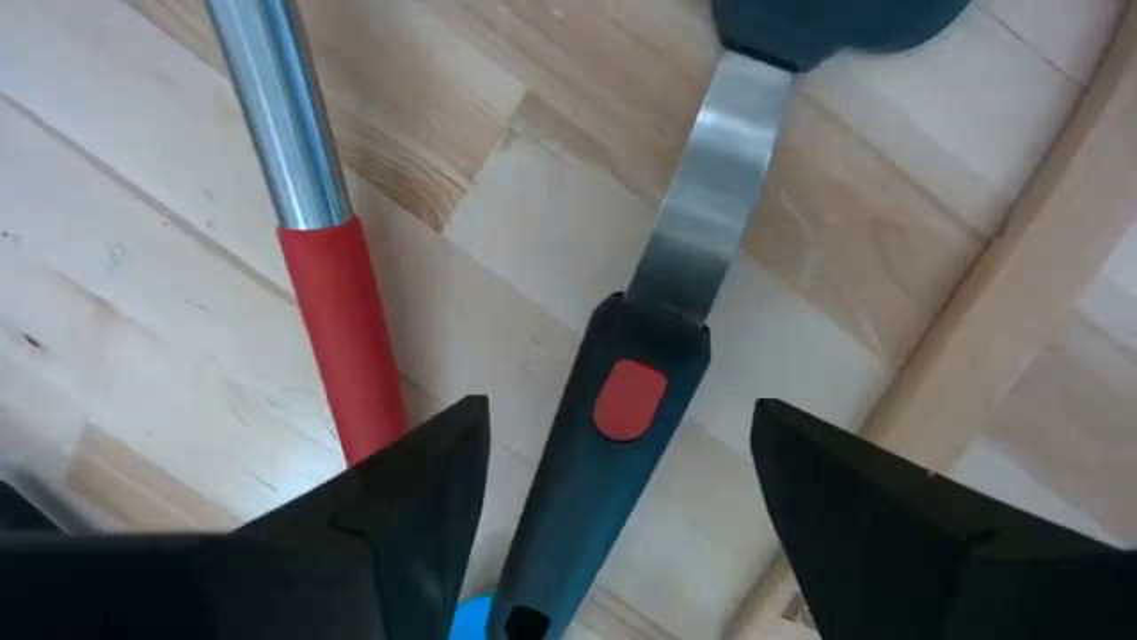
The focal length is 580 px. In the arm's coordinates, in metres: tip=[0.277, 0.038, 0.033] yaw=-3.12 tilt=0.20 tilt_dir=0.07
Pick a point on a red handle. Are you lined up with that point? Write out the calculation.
Red handle: pixel (357, 347)
Going straight down, the gripper lands at: (633, 384)
Offset right in the image ≈ -0.071 m
Offset up in the image ≈ -0.002 m
Image right, in the arm's axes = (cos(yaw), sin(yaw)) = (cos(-3.12), sin(-3.12)) = (-1.000, -0.022)
Image up, in the arm's axes = (-sin(yaw), cos(yaw)) = (0.022, -1.000)
Move = offset right * image right + offset up * image up = -0.071 * (-1.000, -0.022) + (-0.002) * (0.022, -1.000) = (0.071, 0.004) m
New position = tip + move = (0.277, 0.038) + (0.071, 0.004) = (0.348, 0.042) m
Length of the move = sqrt(0.071^2 + 0.004^2) = 0.071 m
Lined up (within 0.02 m)? 0.071 >= 0.02, so no
